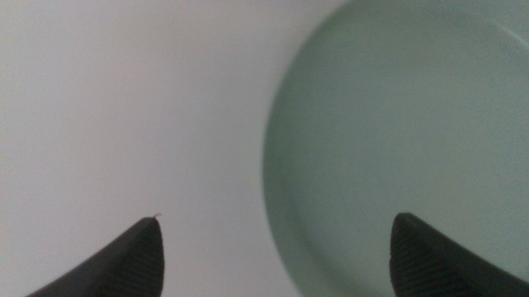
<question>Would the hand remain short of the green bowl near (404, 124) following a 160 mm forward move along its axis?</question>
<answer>No</answer>
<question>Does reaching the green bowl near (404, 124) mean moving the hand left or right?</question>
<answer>Right</answer>
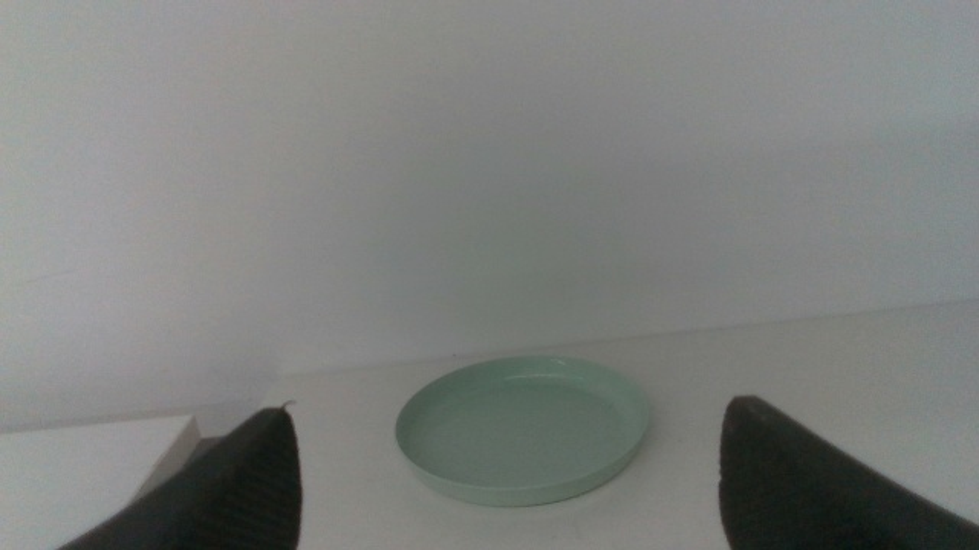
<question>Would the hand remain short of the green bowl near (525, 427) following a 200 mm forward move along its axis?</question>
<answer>Yes</answer>
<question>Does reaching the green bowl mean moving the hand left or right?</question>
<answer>Right</answer>
